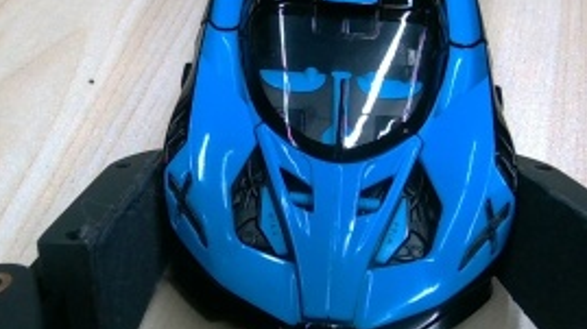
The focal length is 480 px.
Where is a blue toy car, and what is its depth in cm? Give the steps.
Position in the image: (339, 155)
Opposite edges: (171, 123), (502, 123)
Size in the image = 502 - 171 = 331 px
Real size ≈ 5.9 cm
Distance = focal length * real size / size in the image = 480 * 5.9 / 331 = 8.6 cm
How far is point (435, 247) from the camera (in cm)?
7.6
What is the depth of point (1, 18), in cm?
14.0
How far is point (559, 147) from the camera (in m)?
0.117
